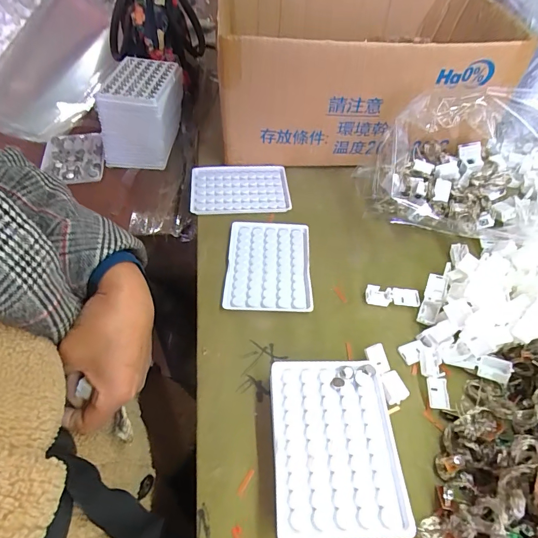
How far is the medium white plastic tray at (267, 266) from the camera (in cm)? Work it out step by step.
Edge pixels: (223, 288), (312, 289)
Actual size ≈ 10.2 cm
Size in pixels = √((312 − 223)² + (289 − 288)²) = 89 px
Focal length ≈ 390 px
Distance = focal length × actual size / size in pixels = 390 × 10.2 / 89 = 44.7 cm
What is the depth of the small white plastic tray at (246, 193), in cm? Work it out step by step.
Edge pixels: (190, 191), (288, 188)
Actual size ≈ 13.3 cm
Size in pixels = √((288 − 190)² + (191 − 188)²) = 98 px
Distance = focal length × actual size / size in pixels = 390 × 13.3 / 98 = 52.9 cm
